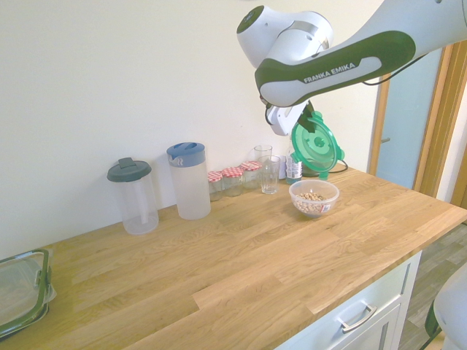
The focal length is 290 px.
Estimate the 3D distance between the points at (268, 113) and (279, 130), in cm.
5.2
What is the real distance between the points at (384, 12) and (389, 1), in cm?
1.6
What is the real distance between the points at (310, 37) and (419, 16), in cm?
18.7
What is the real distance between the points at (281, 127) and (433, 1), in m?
0.373
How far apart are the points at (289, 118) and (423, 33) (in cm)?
35.0
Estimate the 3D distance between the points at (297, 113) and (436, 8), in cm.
38.0
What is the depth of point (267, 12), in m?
0.531
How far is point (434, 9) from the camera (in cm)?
32.9
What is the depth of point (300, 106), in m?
0.701
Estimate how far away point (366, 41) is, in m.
0.372
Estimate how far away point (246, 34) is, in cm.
55.0
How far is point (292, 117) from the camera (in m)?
0.688
